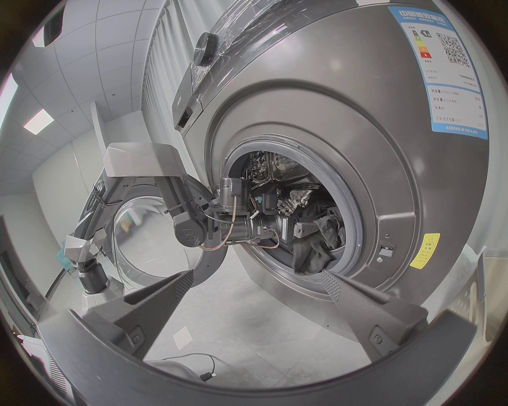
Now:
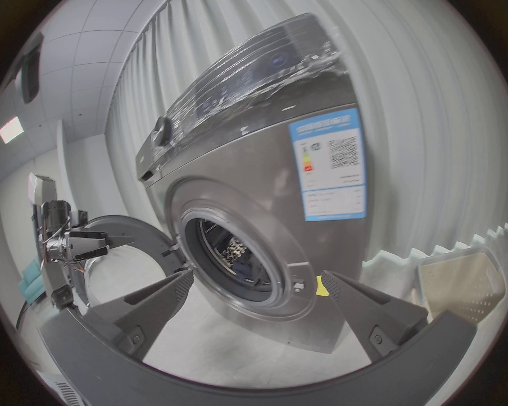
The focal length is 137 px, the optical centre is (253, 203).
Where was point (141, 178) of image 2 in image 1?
[178, 126]
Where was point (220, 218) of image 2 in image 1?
[286, 144]
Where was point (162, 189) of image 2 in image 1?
[203, 126]
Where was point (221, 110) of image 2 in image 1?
out of view
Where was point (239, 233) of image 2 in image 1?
[314, 165]
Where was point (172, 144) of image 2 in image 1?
[219, 55]
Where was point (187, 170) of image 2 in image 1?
[239, 82]
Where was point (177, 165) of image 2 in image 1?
[225, 81]
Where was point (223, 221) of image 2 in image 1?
[290, 147]
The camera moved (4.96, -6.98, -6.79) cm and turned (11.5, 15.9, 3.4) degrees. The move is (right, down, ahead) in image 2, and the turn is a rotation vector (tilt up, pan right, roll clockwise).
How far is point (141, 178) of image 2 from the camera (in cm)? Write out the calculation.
In image 1: (178, 126)
Lens distortion: too large to triangulate
Estimated depth ≈ 37.7 cm
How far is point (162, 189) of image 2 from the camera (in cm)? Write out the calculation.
In image 1: (203, 126)
Lens distortion: too large to triangulate
Estimated depth ≈ 32.4 cm
